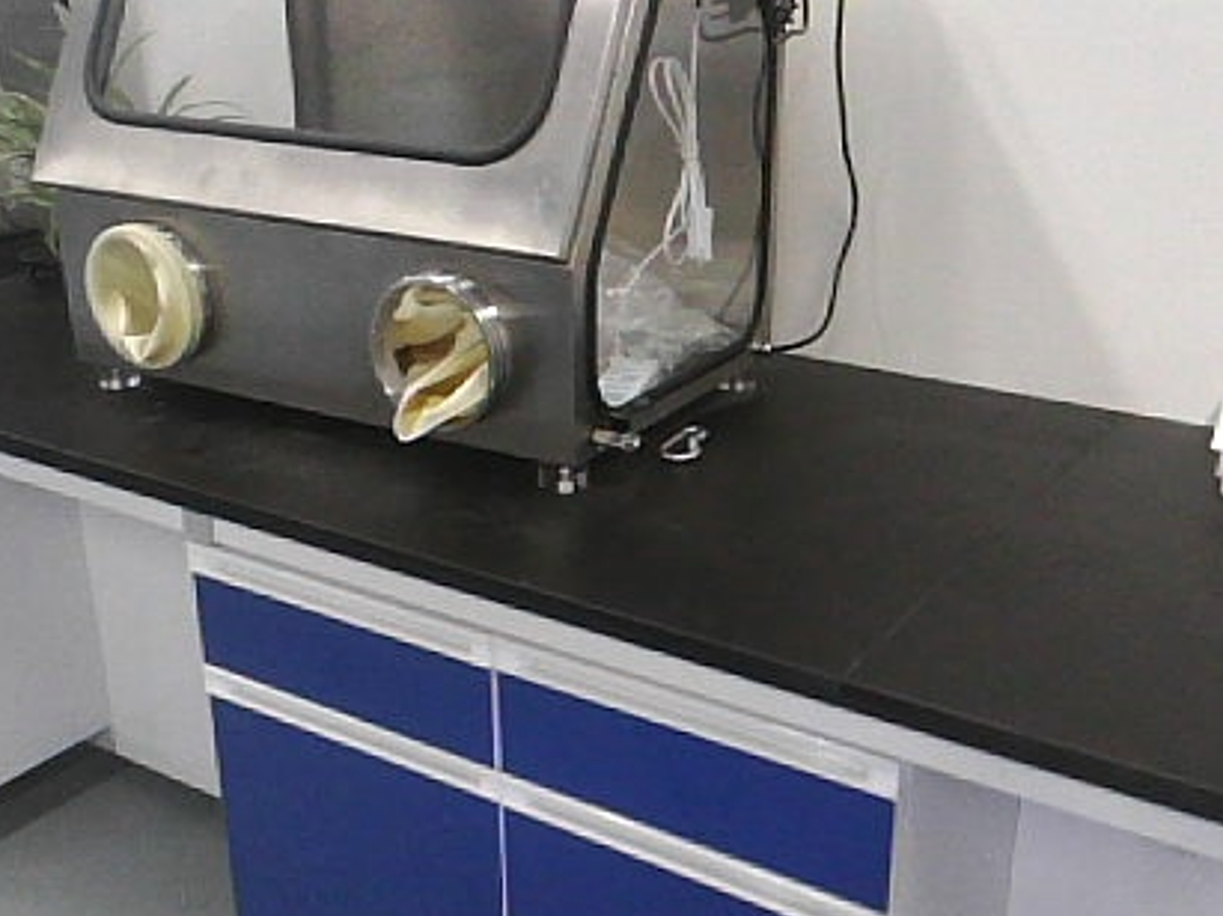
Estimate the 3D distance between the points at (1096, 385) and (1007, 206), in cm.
23.1
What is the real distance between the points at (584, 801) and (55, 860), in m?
1.157
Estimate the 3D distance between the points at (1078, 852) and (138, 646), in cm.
149.3
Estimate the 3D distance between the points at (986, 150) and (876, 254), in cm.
17.8
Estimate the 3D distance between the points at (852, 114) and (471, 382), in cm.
63.0
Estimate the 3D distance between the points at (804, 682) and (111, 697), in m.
1.563
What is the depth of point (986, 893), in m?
1.562
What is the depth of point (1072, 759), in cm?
108.5
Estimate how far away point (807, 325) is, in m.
1.854
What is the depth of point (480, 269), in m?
1.426
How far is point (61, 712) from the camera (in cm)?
231.3
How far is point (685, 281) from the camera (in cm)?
194.4
